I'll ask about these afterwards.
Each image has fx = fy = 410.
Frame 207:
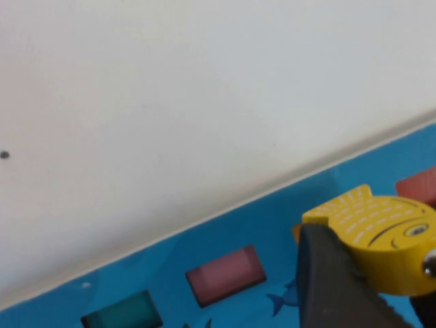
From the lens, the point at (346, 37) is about 0.14 metres away.
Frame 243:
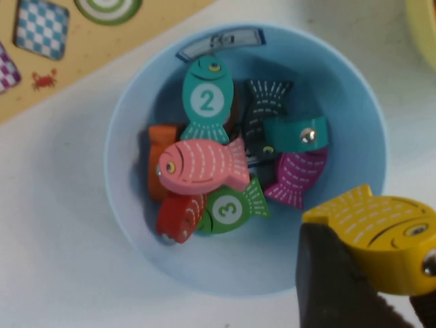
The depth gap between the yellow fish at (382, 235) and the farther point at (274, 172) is 0.12 metres.
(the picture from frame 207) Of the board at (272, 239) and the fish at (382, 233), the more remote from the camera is the board.
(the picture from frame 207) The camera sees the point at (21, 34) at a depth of 0.14 metres.
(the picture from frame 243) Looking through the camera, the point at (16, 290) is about 0.24 metres away.
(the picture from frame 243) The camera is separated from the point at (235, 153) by 0.20 metres.
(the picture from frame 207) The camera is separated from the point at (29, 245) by 0.15 metres.
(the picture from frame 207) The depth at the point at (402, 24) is 0.14 metres.
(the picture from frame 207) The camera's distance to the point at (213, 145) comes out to 0.15 metres.
